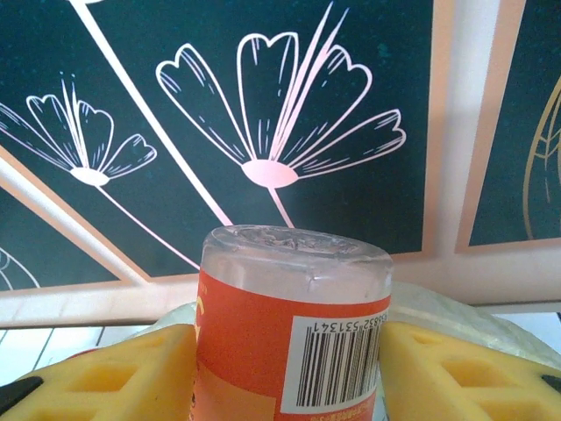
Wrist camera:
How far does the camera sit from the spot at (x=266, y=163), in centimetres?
Roughly 26.1 cm.
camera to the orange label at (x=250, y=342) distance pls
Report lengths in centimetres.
Roughly 8.3 cm.
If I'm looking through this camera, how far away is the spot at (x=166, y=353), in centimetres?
Roughly 7.3 cm.
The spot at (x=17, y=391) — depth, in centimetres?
Roughly 6.0 cm.
